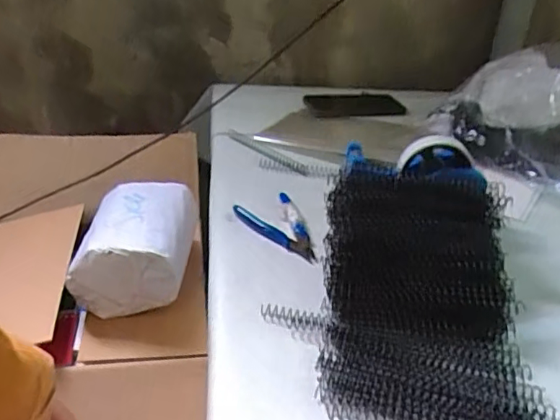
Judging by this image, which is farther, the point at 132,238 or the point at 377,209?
the point at 132,238

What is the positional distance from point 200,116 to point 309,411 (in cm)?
55.5

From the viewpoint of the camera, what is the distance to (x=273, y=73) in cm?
109.4

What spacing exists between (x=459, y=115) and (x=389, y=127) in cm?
13.3

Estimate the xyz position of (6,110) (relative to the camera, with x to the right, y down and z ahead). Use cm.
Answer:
(-53.8, -19.7, 107.2)

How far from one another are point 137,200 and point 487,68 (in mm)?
569

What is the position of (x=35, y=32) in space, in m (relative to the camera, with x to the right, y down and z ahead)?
(-0.463, -0.336, 1.028)

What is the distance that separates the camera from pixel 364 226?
483 mm

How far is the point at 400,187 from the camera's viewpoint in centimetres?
52.0

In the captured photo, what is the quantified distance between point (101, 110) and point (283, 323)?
2.533ft

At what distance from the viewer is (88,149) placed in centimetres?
85.1

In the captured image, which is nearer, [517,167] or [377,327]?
[377,327]

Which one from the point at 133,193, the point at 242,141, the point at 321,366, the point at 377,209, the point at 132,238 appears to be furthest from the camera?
the point at 242,141

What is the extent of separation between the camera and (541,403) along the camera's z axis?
40.6 cm

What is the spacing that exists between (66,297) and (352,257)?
1.229ft

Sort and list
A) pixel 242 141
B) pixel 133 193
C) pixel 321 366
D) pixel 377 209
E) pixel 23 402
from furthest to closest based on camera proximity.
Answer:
pixel 242 141 > pixel 133 193 > pixel 377 209 > pixel 321 366 > pixel 23 402

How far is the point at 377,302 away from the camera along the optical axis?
465 mm

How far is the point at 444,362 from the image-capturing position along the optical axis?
43.1 cm

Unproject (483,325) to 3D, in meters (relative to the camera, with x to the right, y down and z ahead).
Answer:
(0.171, 0.097, 0.453)

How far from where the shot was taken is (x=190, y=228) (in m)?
0.72

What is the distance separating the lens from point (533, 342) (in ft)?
1.49

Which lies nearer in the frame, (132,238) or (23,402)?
(23,402)

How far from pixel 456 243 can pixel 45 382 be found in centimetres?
34.8
